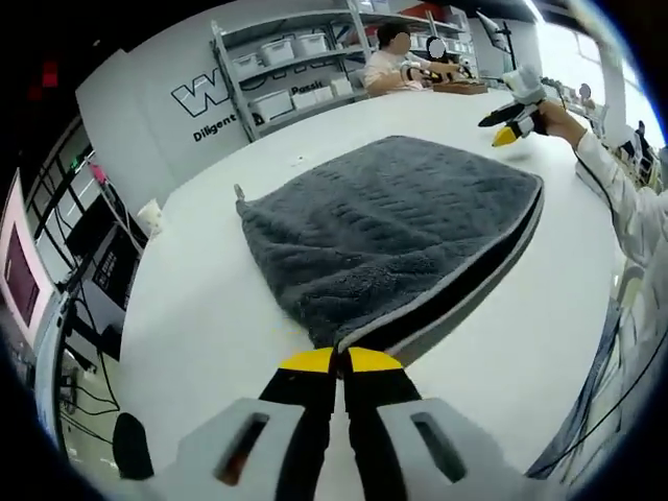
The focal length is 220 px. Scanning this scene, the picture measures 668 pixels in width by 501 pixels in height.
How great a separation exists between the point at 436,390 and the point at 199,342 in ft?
0.727

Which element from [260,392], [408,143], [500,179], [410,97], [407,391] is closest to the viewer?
[407,391]

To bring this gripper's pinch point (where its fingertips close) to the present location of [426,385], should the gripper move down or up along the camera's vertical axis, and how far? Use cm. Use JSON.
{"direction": "down", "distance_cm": 3.9}

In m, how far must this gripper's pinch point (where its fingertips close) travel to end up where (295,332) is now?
0.061

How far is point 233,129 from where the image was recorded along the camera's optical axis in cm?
207.4

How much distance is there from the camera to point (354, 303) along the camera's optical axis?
16.0 centimetres

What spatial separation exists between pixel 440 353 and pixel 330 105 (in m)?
2.980

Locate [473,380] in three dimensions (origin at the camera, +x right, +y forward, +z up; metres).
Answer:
(0.090, 0.107, -0.086)

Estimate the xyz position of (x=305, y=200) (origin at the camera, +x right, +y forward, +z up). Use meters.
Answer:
(-0.046, 0.301, 0.069)

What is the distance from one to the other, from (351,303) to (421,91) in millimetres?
1453

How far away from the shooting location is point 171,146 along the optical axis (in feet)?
5.622

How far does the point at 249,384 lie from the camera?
145 millimetres

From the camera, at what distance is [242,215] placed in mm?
310

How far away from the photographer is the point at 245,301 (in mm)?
210

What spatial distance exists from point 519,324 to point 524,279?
0.046 meters

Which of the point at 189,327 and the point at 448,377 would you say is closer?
the point at 448,377

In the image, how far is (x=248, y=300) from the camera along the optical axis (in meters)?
0.210

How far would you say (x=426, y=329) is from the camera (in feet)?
0.465

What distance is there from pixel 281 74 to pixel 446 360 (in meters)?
2.987

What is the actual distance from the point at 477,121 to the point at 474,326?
593mm

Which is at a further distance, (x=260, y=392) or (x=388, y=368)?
(x=260, y=392)

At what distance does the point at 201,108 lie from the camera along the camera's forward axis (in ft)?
5.670

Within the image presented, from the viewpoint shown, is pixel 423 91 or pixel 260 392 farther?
pixel 423 91

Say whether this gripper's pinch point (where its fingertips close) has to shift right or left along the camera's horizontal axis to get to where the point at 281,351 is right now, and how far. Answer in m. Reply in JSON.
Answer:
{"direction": "left", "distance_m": 0.044}

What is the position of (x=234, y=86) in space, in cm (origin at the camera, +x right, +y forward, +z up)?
(-90.2, 135.7, 142.8)

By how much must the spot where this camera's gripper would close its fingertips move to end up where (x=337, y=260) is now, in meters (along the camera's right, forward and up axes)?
(0.002, 0.077, 0.041)

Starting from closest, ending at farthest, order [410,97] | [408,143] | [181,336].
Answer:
[181,336] < [408,143] < [410,97]
